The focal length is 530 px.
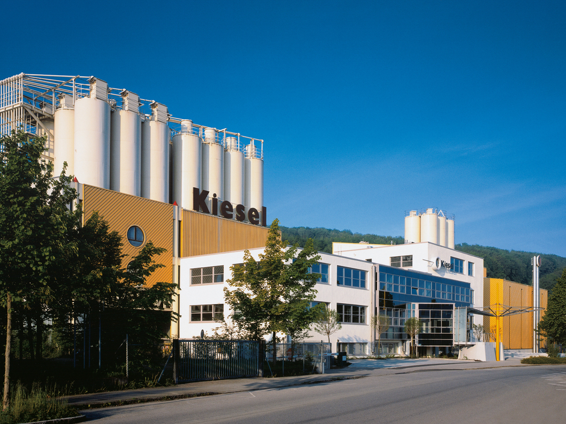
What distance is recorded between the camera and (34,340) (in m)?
30.2

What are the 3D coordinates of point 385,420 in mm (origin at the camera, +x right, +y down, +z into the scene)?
(2395, 4905, 12503)

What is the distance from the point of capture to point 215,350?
74.5 ft

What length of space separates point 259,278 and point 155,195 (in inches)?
1278

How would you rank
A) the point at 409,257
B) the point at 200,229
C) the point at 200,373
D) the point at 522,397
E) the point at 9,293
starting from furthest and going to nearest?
the point at 409,257
the point at 200,229
the point at 200,373
the point at 522,397
the point at 9,293

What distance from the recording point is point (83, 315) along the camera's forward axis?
21136 mm

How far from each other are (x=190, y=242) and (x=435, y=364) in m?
23.4

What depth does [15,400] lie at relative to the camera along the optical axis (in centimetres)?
1309

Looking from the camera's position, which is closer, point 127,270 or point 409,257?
point 127,270

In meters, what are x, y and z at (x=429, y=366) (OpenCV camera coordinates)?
(10.32, 10.94, 37.67)

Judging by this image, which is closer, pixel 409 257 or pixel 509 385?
pixel 509 385

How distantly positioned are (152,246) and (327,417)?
1193 cm

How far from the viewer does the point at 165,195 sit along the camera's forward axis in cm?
5732

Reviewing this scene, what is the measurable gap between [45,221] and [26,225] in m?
0.45

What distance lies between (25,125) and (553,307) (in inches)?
2261

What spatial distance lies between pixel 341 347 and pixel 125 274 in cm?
2752

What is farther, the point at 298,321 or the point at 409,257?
the point at 409,257

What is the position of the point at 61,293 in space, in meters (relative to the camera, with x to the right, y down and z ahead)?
(-6.74, 2.49, 16.17)

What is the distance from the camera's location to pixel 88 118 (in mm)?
52008

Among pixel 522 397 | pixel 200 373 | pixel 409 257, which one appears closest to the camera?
pixel 522 397

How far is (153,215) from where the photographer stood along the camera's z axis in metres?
45.2

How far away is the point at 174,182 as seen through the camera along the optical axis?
62.2 meters

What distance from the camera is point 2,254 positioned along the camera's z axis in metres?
12.5
